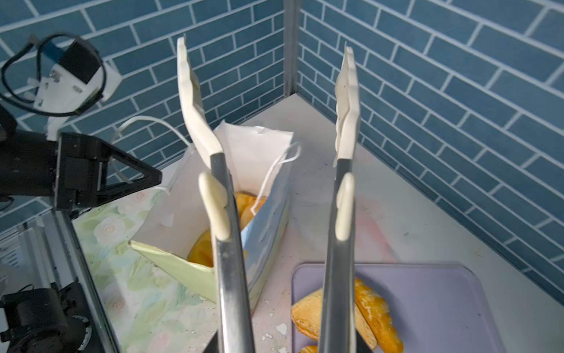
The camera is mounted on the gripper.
Looking at this photo, what's the depth of the lavender tray near [457, 309]? Roughly is fine. Write numbers in words.
Forty-seven centimetres.

What's the distance to the spot at [535, 222] from the camera position? Roughly is fine. Write numbers in words.
Forty-six centimetres.

Pick the farther one: the spot at [452, 207] or the spot at [561, 259].
The spot at [452, 207].

What is the distance between the camera and the paper bag near [259, 149]? Roughly is fine. Write numbers in words.
Thirty-nine centimetres.

When you look at this photo, can you tell me which of the two, the spot at [103, 45] or the spot at [514, 67], is positioned farther away from the camera that took it?
The spot at [103, 45].

